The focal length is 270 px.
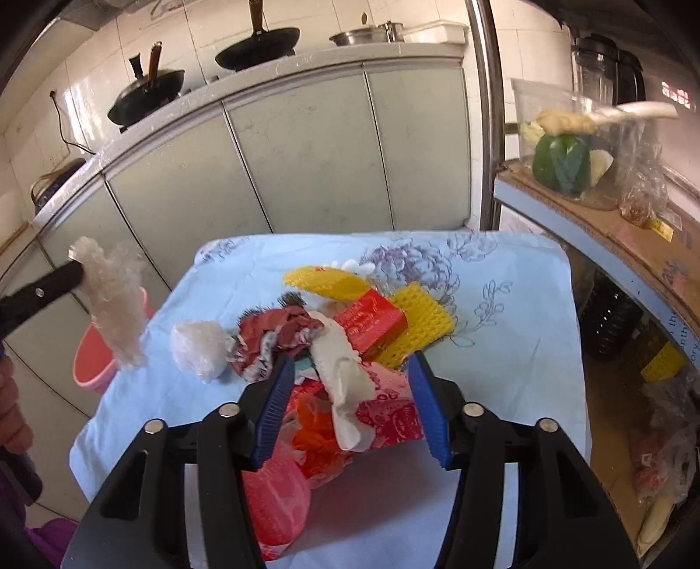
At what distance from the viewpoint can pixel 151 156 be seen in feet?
1.639

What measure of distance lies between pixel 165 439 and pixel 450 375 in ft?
0.632

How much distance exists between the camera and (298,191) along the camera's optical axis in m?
0.738

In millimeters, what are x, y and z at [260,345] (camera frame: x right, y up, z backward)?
(-57, -35, -160)

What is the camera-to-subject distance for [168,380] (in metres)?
0.241

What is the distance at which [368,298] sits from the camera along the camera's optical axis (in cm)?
20.6

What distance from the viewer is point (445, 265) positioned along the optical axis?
0.269 m

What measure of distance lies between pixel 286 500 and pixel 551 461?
13.4cm

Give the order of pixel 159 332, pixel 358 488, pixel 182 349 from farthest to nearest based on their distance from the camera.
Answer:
pixel 159 332
pixel 182 349
pixel 358 488

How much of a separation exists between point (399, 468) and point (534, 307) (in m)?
0.180

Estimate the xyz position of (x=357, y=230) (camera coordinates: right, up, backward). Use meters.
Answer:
(0.023, 0.199, -0.899)

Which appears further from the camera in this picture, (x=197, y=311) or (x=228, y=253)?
(x=228, y=253)

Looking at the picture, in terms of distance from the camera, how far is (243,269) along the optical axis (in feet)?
1.159

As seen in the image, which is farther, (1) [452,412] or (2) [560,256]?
(2) [560,256]

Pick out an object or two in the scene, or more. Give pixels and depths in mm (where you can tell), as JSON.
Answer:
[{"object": "red patterned wrapper", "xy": [394, 416], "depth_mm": 136}, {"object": "red box", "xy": [372, 324], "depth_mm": 191}, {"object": "white tissue", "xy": [346, 376], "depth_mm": 124}, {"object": "white plastic wad", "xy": [199, 348], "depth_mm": 210}, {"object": "pink bin", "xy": [94, 361]}, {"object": "wrap", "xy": [115, 306]}]

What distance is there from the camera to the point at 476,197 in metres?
0.966

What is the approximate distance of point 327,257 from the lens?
32.5 cm

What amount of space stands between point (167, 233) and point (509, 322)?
828 mm
